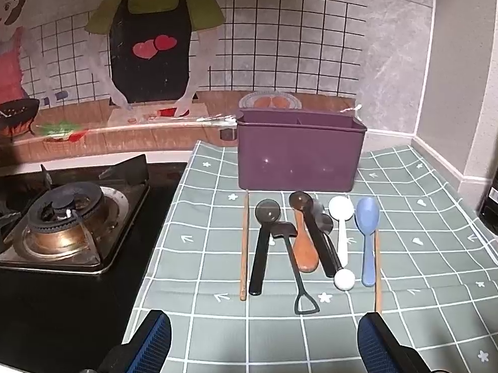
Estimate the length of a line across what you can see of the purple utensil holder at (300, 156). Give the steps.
True span: about 18.3 cm
Opposite edges: (237, 147), (361, 153)
Span in pixels = sqrt((361 - 237)^2 + (153 - 147)^2) = 124 px
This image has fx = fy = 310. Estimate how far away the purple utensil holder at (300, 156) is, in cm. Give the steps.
Depth = focal length * true span / span in pixels = 310 * 18.3 / 124 = 45.8 cm
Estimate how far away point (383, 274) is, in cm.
32.6
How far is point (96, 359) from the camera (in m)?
0.221
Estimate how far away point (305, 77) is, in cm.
52.9
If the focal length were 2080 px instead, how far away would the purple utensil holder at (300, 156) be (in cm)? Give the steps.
Depth = focal length * true span / span in pixels = 2080 * 18.3 / 124 = 307.0 cm
